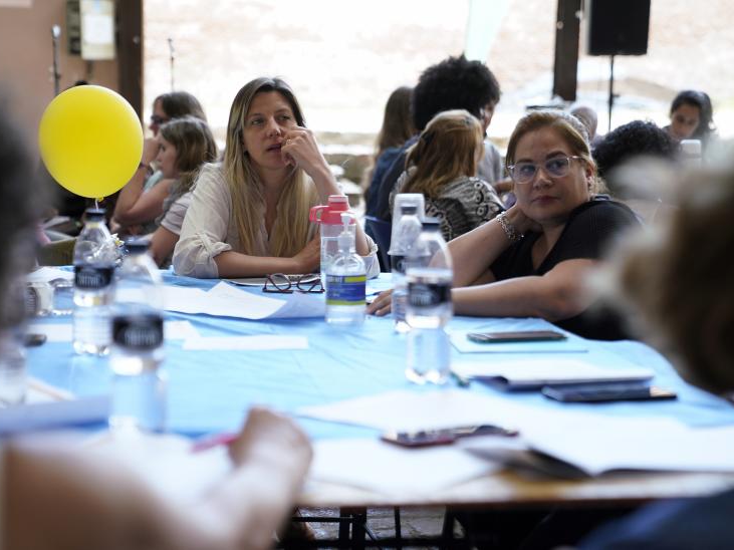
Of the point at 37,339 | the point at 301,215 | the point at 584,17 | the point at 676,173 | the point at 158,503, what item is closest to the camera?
the point at 158,503

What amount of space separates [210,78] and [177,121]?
3.04m

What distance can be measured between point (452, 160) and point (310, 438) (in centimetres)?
267

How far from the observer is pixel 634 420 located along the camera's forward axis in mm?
1576

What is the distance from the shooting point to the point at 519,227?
2895 millimetres

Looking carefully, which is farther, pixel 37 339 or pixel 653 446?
pixel 37 339

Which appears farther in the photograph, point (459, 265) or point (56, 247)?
point (56, 247)

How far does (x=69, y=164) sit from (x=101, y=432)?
7.08ft

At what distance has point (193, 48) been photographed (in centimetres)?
746

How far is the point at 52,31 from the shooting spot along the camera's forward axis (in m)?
7.02

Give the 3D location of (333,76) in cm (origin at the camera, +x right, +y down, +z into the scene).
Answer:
(-27, -160, 768)

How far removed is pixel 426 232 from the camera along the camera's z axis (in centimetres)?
207

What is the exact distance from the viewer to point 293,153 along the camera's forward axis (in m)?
3.22

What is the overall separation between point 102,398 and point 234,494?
540 millimetres

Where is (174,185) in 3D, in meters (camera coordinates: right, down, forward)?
(-0.91, -0.42, 4.46)

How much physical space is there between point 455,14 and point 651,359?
240 inches

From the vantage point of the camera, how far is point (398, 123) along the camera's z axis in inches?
224

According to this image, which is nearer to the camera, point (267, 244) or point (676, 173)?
point (676, 173)

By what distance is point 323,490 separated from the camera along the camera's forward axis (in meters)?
1.28

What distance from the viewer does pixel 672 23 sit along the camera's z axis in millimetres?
7611

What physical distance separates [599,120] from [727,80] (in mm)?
1135

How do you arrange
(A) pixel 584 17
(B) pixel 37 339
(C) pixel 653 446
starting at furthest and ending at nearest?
(A) pixel 584 17 > (B) pixel 37 339 > (C) pixel 653 446

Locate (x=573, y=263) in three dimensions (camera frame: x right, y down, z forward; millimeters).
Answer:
(534, -30, 2460)
